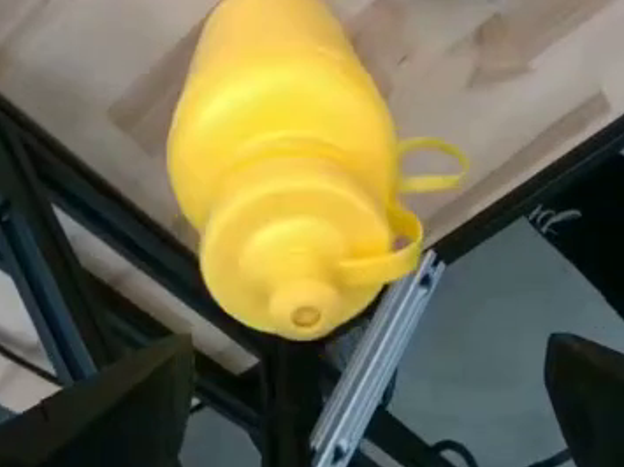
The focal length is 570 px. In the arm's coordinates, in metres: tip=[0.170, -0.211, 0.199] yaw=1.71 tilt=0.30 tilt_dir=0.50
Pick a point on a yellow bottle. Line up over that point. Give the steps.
Yellow bottle: pixel (285, 151)
Going straight down, the gripper lands at: (354, 268)
Gap right in the picture ≈ -0.013 m
Gap up in the picture ≈ 0.018 m
Picture right, in the arm's axes = (cos(yaw), sin(yaw)) = (cos(1.71), sin(1.71)) = (-0.139, 0.990)
Picture up, in the arm's axes = (-sin(yaw), cos(yaw)) = (-0.990, -0.139)
Move = gap right × picture right + gap up × picture up = -0.013 × (-0.139, 0.990) + 0.018 × (-0.990, -0.139) = (-0.016, -0.015) m
Target = tip + move = (0.170, -0.211) + (-0.016, -0.015) = (0.154, -0.226) m
Distance to move = √((-0.016)² + (-0.015)²) = 0.022 m
Lined up before the move (within 0.02 m)? 0.022 ≥ 0.02, so no
